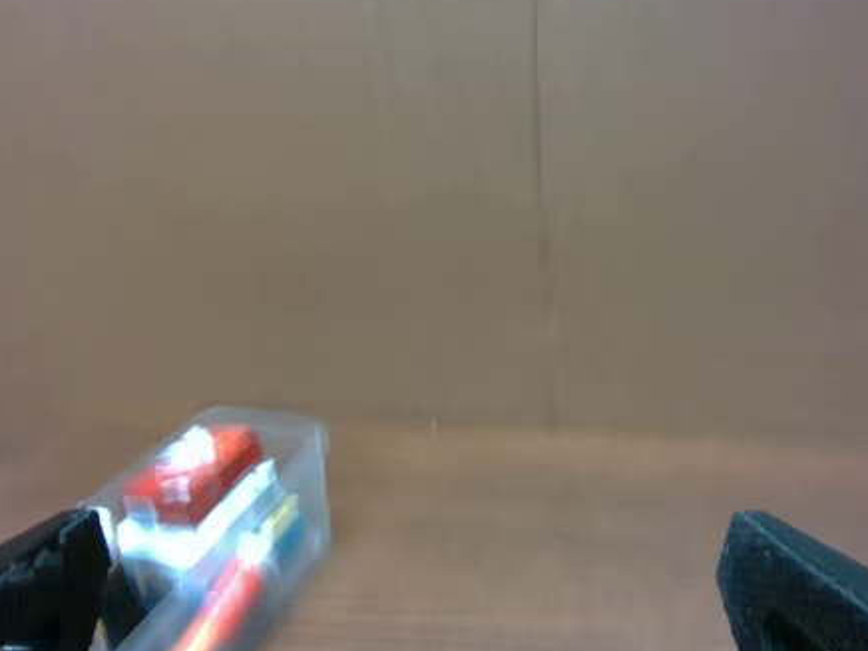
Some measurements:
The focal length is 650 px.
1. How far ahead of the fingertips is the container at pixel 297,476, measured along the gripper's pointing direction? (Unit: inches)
13.4
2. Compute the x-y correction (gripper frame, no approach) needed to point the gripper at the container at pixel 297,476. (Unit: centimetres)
left by 8.7, down by 26.2
